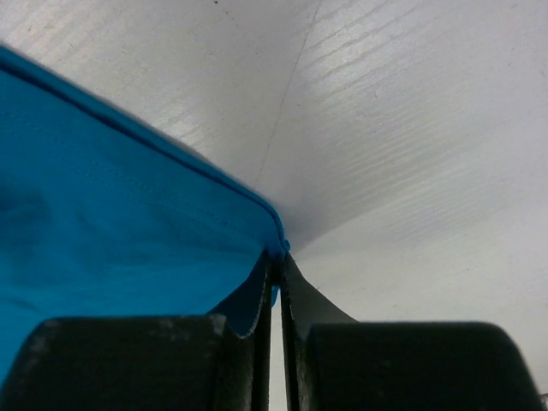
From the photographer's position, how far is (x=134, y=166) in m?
0.115

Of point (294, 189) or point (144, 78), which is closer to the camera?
point (144, 78)

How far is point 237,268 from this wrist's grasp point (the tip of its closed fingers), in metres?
0.019

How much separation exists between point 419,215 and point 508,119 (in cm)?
4.7

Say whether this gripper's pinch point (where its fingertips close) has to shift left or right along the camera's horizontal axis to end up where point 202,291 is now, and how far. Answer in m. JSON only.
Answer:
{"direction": "left", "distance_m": 0.036}

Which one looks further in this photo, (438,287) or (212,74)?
(438,287)

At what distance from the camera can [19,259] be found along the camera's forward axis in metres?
0.139

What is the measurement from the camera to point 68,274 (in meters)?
0.146

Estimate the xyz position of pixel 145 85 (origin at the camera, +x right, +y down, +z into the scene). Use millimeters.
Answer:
(-39, -36, 97)

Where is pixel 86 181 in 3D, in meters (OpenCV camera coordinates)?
(-0.068, -0.010, 0.116)

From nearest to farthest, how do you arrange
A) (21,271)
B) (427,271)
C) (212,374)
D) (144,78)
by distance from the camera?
(212,374) → (144,78) → (21,271) → (427,271)

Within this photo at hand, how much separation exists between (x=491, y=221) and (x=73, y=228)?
174mm

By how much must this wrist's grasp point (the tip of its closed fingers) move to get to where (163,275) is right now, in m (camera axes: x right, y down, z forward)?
(-0.051, 0.011, 0.001)

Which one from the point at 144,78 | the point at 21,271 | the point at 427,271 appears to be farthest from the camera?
the point at 427,271

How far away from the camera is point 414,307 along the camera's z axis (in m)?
0.189

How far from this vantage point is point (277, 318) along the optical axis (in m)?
0.091

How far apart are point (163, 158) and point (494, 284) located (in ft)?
0.583

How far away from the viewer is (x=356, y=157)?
4.68 inches

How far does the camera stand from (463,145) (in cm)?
11.9

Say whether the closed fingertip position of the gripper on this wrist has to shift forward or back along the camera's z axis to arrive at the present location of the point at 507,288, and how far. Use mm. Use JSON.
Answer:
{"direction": "forward", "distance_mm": 34}

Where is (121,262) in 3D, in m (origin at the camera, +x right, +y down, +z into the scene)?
(-0.068, 0.022, 0.143)

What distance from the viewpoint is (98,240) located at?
0.135 meters

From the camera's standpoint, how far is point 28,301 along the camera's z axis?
0.518ft

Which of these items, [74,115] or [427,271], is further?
[427,271]

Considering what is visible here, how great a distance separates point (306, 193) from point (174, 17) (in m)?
0.071

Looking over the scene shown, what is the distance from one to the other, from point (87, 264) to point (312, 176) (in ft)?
0.336

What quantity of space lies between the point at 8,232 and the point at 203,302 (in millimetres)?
85
